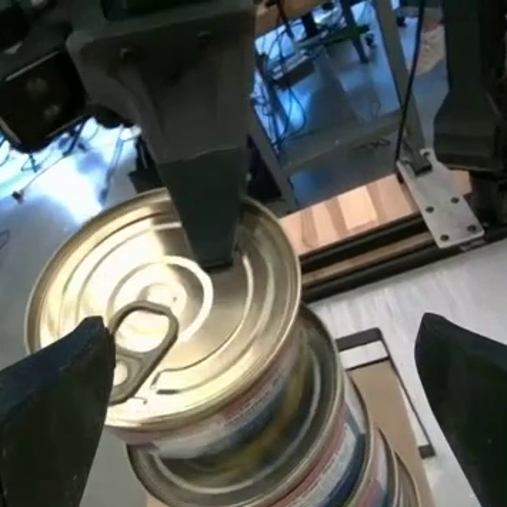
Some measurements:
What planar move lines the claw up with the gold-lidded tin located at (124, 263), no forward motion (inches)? left 1.7 / up 0.1
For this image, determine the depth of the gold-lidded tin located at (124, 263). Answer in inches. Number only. 6.0
